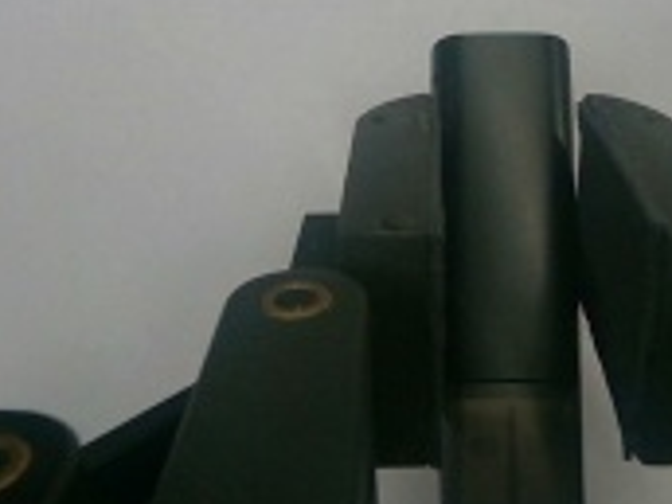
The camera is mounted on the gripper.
At which pixel can you see a small black rectangular stick, and how far away, in cm? (Use "absent" if it's out of view.)
Answer: [505, 205], 9.5cm
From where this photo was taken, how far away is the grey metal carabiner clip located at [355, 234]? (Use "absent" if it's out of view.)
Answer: absent
Distance of pixel [494, 400] from camera < 6.8cm? Write 1 for yes and 0 for no.
Answer: 0
